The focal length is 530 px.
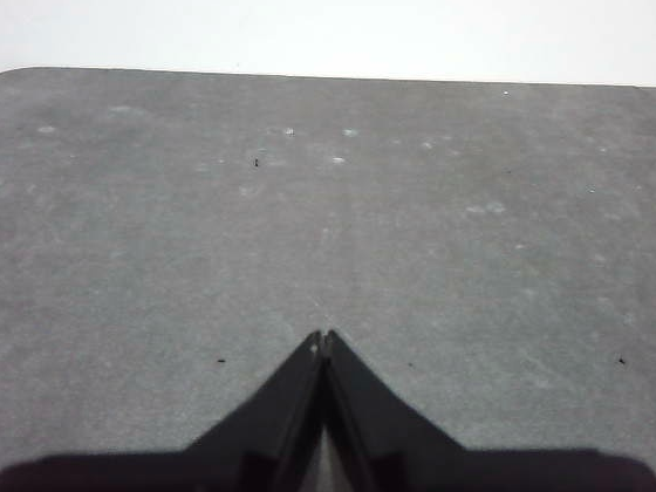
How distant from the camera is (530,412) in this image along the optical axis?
0.27 meters

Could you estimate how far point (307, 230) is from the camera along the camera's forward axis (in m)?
0.40

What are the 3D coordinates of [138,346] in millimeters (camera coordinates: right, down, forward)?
(-103, 55, 291)

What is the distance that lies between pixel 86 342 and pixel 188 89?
0.45 m

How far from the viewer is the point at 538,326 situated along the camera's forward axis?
32.2 cm

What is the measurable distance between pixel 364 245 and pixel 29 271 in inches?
8.77

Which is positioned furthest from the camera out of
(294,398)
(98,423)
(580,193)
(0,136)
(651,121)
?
(651,121)

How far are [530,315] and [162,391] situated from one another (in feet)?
0.72

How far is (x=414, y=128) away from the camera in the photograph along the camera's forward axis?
1.928ft

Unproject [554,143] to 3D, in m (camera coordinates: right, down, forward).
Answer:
(0.239, -0.108, 0.565)

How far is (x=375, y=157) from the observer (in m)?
0.52

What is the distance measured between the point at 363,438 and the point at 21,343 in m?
0.27

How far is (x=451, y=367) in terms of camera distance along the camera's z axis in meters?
0.29

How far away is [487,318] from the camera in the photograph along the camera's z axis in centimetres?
32.5

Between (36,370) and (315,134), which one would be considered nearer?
(36,370)

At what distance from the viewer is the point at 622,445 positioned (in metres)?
0.25

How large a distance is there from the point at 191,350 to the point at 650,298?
29.1 cm

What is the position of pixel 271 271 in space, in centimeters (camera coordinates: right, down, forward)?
(-3.8, 1.7, 35.5)

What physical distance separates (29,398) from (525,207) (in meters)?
0.38

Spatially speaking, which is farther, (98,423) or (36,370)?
(36,370)

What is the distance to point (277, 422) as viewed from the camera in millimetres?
87

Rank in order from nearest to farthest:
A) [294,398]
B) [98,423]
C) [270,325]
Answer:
[294,398] < [98,423] < [270,325]

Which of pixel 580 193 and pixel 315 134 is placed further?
pixel 315 134
